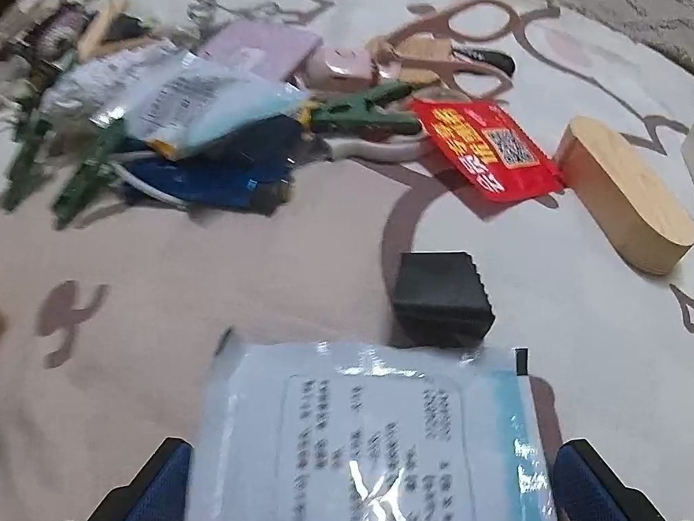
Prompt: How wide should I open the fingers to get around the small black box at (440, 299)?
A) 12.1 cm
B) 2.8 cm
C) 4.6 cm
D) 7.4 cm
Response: B)

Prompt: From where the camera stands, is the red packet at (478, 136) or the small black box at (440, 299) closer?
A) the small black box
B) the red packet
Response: A)

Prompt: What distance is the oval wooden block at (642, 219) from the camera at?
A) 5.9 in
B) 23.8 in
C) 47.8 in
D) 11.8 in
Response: A)

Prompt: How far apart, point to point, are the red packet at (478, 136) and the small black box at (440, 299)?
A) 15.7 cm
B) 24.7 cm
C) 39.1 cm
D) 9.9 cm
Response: D)

